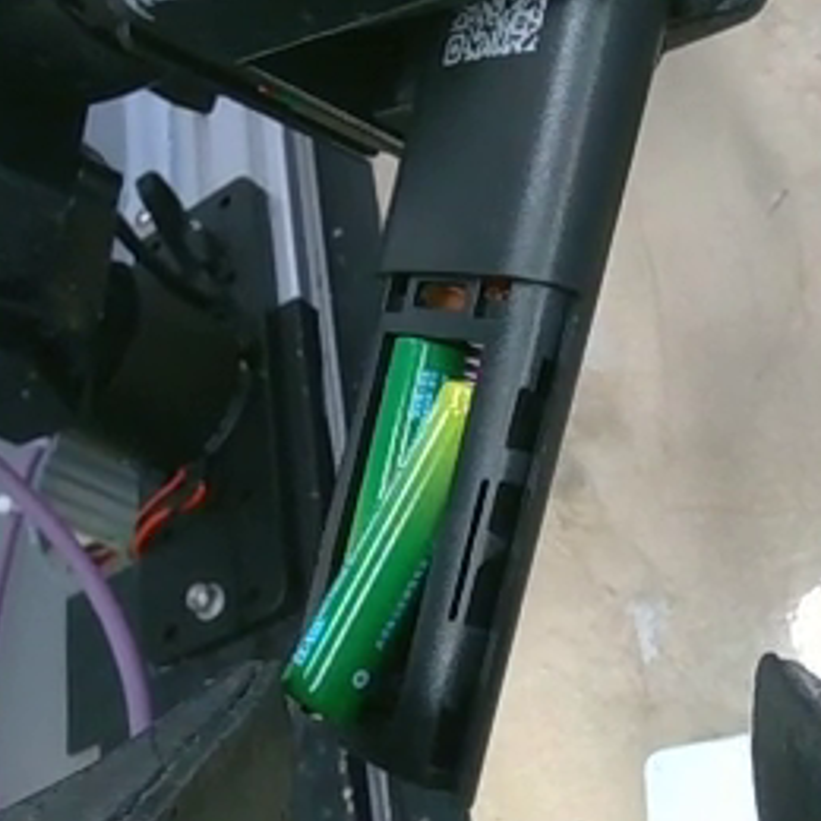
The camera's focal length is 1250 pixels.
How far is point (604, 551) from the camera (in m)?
0.373
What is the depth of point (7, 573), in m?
0.518
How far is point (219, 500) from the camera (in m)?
0.453
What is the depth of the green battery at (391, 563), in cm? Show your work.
True size ~ 3.8 cm
Edges: (313, 708), (466, 425)
Size in pixels = sqrt((466 - 313)**2 + (708 - 425)**2) = 322 px
Depth = focal length * true size / size in pixels = 1250 * 3.8 / 322 = 14.8 cm
